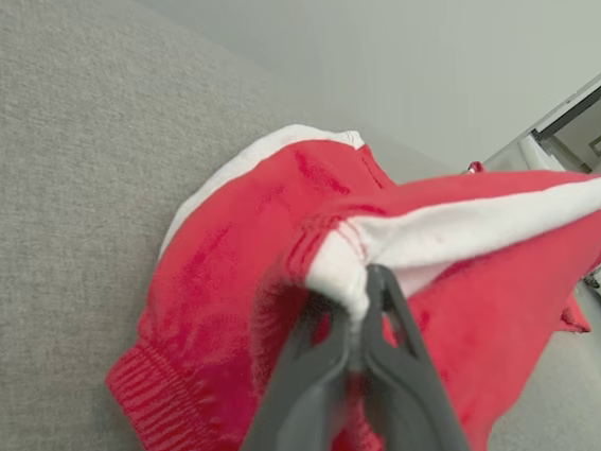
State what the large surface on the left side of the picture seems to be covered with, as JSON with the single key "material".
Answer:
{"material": "woven fabric"}
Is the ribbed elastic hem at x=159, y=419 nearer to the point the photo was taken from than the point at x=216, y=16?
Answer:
Yep
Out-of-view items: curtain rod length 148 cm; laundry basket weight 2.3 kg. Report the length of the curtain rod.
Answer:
The curtain rod is 148 cm long.
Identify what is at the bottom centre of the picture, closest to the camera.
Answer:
It is a pair of dark grey gripper fingers.
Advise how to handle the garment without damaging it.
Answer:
Grip a fold of the fabric gently and lift it slowly so that it doesn't snag or stretch.
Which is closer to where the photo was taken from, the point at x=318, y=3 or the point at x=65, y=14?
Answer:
The point at x=65, y=14
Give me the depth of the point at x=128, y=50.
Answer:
Approx. 29.3 cm
